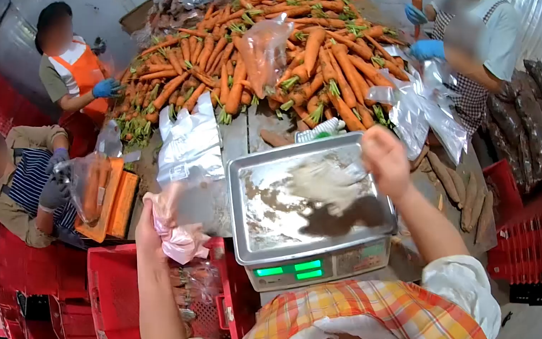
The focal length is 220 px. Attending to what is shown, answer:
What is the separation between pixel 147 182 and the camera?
2.223ft

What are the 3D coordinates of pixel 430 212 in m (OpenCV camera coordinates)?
(0.240, 0.060, 0.262)

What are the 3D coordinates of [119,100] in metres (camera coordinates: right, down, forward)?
(-0.680, -0.323, 0.782)

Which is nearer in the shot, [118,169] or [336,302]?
[336,302]

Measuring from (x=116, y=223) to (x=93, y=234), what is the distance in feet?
0.393

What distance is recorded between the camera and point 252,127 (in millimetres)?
686

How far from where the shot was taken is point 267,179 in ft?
1.598

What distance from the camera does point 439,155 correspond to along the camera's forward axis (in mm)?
549

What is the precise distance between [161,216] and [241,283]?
54.6cm

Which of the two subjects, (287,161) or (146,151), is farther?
(146,151)

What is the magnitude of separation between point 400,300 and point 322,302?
0.109 meters

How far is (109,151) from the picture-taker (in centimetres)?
76.5

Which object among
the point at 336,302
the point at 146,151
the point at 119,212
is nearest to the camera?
the point at 336,302

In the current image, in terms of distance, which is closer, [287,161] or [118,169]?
[287,161]

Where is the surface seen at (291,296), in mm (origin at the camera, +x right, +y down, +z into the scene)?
(38, 224, 342)

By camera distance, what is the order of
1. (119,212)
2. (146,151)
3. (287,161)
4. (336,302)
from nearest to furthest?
1. (336,302)
2. (287,161)
3. (119,212)
4. (146,151)

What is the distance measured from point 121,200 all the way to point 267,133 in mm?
523

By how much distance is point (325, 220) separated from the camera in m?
0.417

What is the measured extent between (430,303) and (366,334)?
0.084m

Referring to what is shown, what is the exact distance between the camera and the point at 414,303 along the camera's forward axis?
18.4 centimetres

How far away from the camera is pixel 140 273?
0.922 feet

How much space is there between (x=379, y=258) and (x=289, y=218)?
23.6 cm

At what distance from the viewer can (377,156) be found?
0.835 feet
